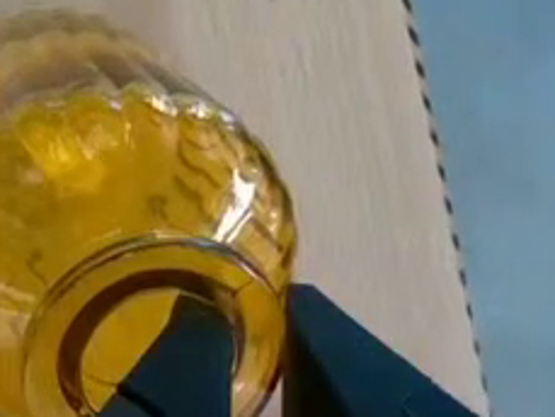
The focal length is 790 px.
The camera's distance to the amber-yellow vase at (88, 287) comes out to 9.8 cm.
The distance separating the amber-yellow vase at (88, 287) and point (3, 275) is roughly 1.4 cm.
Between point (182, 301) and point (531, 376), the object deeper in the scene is point (531, 376).
